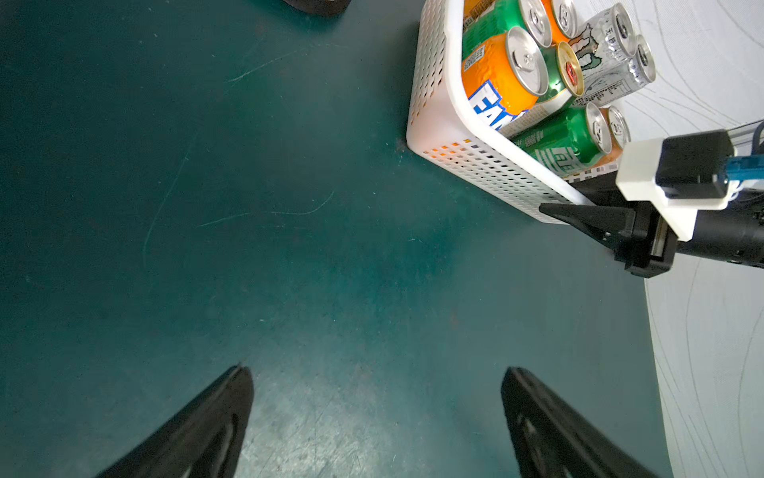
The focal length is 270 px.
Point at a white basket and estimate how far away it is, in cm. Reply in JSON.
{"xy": [447, 135], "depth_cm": 22.8}
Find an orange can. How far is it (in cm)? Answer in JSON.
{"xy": [505, 75], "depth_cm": 21.1}
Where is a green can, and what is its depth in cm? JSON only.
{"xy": [569, 142], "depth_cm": 26.8}
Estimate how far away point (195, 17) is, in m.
0.197
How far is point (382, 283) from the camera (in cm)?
24.7
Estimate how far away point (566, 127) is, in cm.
26.7
